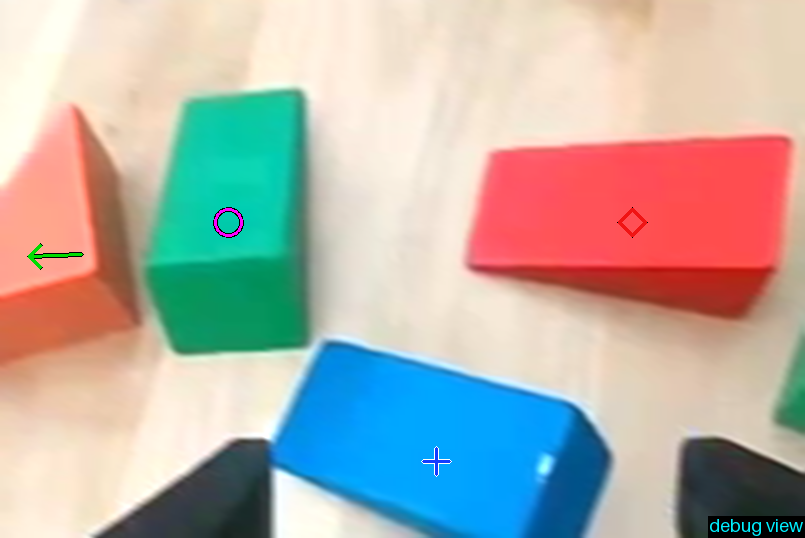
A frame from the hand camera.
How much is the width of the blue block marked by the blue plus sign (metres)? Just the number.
0.031
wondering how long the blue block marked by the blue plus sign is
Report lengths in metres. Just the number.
0.063
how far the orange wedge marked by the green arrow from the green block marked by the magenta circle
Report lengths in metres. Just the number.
0.040
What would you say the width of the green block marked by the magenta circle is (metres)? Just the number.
0.031
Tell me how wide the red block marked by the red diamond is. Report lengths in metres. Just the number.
0.033
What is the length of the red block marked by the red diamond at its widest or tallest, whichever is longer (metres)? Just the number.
0.063
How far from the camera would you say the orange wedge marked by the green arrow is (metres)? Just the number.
0.200
